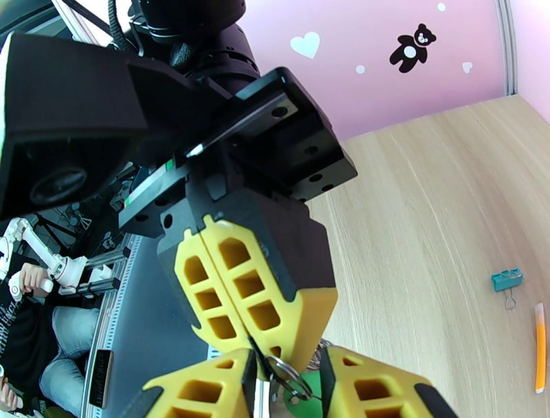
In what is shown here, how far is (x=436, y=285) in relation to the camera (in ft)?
1.25

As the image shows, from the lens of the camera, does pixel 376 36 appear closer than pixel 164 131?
No

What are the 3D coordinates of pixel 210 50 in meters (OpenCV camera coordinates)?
(-0.041, -0.091, 0.135)

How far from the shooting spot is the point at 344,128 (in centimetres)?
74.9

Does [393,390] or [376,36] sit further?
[376,36]

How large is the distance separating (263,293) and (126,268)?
0.80m

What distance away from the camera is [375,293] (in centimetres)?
41.8

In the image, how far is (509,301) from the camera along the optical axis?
303mm

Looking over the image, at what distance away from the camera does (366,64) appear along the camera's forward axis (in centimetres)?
61.6

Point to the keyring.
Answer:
(292,381)

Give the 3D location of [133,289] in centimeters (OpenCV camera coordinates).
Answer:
(-40.1, 19.3, 66.7)

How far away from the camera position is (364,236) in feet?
1.62

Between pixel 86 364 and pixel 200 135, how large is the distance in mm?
1002

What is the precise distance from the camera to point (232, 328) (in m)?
0.10

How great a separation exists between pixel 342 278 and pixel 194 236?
0.39 meters

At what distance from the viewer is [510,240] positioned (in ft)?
1.17

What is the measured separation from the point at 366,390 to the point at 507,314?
37.8 cm

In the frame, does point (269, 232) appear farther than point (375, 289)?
No
